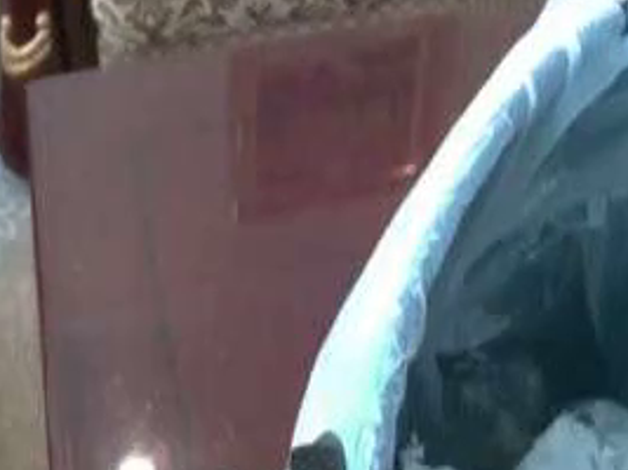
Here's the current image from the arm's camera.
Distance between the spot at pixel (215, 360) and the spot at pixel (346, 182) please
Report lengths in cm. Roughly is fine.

21 cm.

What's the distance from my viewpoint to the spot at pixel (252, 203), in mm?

758 mm.

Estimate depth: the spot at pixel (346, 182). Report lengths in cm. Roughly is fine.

78 cm.

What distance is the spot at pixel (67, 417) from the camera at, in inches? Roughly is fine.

24 in.

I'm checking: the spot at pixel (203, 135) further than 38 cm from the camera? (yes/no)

Yes.

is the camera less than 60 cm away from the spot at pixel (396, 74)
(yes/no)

No.

